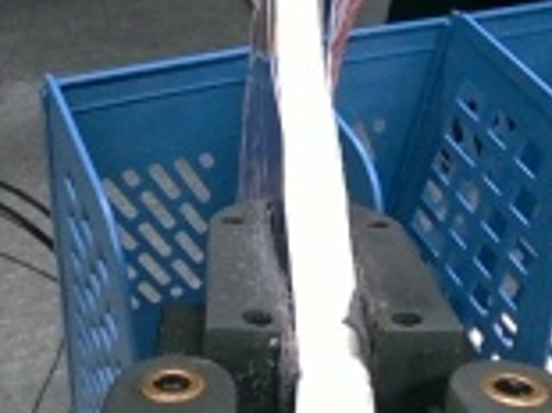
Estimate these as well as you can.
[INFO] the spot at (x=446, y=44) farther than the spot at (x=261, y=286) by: 23.6 centimeters
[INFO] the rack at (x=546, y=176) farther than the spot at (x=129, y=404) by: 22.0 centimeters
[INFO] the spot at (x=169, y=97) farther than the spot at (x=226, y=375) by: 21.0 centimeters
